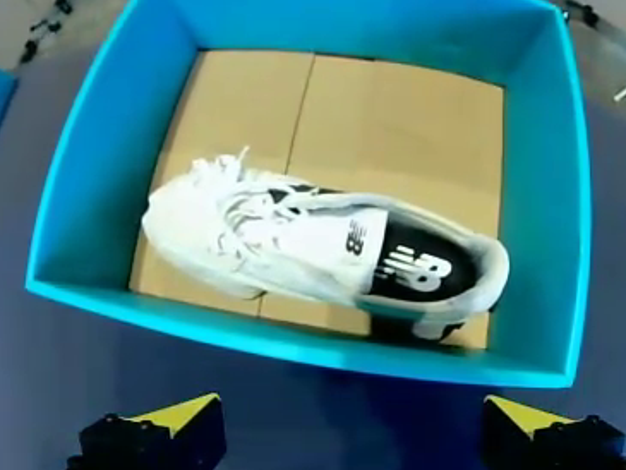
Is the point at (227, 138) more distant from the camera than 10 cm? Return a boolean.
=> true
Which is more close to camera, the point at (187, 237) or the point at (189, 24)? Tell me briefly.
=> The closer one is the point at (187, 237).
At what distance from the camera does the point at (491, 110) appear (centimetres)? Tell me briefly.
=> Looks like 33.6 cm.
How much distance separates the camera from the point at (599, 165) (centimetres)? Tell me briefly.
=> Approximately 31.9 cm.
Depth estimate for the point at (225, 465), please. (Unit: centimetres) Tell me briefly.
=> The depth is 29.6 cm.
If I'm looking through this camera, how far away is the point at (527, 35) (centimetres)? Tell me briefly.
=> Estimated at 25.3 cm.
